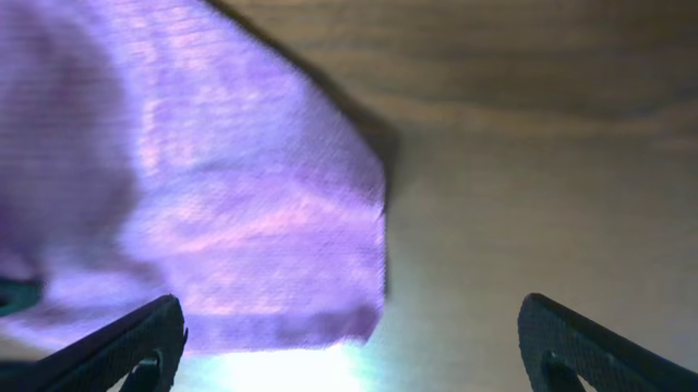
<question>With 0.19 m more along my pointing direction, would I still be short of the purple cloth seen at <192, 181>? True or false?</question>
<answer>False</answer>
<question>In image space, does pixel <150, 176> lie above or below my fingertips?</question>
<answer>Above</answer>
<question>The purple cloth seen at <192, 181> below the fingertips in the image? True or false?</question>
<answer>False</answer>
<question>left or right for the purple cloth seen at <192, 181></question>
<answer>Left</answer>
